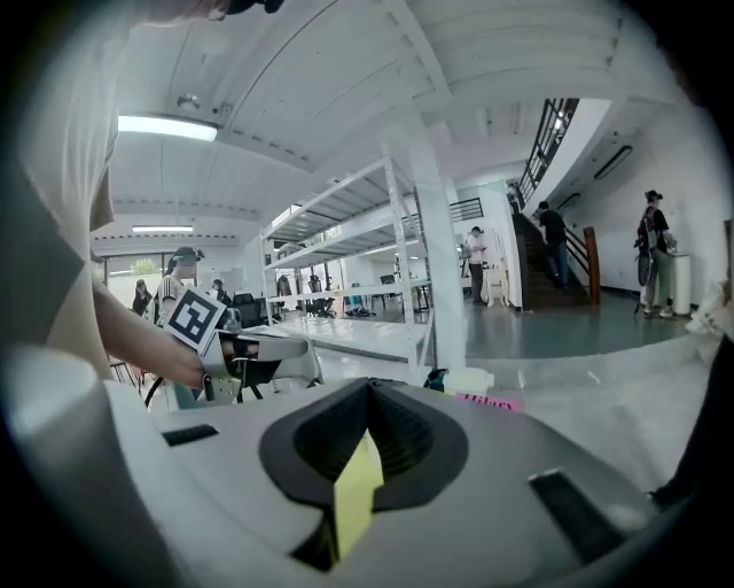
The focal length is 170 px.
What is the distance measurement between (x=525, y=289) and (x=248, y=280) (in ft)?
22.009

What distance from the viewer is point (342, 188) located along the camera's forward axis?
1.280m

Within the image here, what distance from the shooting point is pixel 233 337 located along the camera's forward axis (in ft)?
0.608

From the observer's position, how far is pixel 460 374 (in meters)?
1.019

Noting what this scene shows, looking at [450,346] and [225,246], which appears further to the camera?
[225,246]

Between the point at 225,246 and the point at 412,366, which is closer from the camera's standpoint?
the point at 412,366

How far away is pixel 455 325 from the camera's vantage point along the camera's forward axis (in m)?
1.301

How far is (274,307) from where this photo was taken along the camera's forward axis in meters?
5.187

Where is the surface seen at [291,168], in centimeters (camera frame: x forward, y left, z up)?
(196.2, 103.1, 165.6)

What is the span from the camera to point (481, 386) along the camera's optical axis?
2.879 feet

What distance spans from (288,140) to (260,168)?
689mm

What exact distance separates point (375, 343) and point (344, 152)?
2.207m

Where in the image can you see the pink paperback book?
(494,402)

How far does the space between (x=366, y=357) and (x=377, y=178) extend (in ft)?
6.283

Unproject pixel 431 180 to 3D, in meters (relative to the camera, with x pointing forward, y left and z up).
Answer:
(1.277, -0.542, 0.924)

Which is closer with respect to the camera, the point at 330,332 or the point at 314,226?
the point at 330,332

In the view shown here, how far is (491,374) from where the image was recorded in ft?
3.032

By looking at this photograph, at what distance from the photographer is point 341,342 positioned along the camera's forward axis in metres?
1.397
